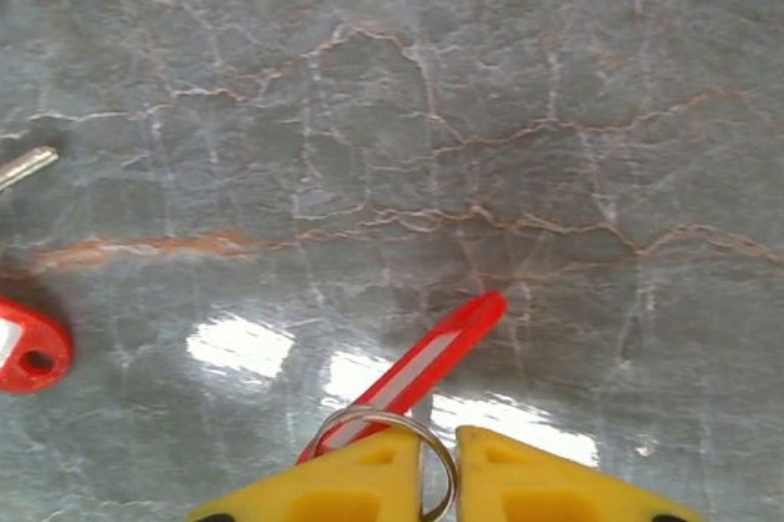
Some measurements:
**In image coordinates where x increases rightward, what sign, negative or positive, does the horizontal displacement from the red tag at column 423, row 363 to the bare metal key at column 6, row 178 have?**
negative

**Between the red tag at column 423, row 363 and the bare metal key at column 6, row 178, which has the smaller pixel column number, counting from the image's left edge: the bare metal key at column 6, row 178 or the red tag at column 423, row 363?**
the bare metal key

